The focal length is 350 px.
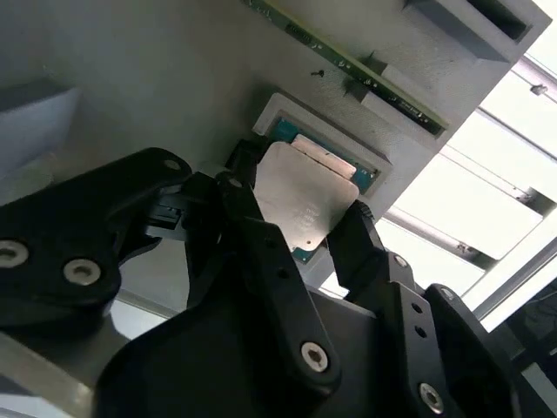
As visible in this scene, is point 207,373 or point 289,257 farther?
point 289,257

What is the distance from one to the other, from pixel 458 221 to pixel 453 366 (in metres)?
0.095

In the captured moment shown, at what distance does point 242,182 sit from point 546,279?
183 mm

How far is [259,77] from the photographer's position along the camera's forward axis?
13.5cm

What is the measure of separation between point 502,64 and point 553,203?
0.083 m

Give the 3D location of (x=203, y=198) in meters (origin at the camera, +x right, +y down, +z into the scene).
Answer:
(-0.023, -0.003, 0.107)

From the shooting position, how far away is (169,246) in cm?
17.3

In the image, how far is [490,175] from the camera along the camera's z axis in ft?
0.533

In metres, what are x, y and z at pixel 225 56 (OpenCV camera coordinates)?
(-0.020, -0.058, 0.132)

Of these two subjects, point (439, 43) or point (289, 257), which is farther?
point (439, 43)

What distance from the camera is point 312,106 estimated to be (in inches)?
5.50

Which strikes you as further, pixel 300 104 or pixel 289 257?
pixel 300 104

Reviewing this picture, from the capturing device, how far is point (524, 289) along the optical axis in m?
0.193

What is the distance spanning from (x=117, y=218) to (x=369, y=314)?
0.071 meters

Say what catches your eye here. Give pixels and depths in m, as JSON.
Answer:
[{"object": "cpu", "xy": [306, 202], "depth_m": 0.146}]

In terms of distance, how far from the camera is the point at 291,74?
0.134m

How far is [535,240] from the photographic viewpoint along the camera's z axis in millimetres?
178

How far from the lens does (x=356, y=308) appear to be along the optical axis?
9.5 centimetres
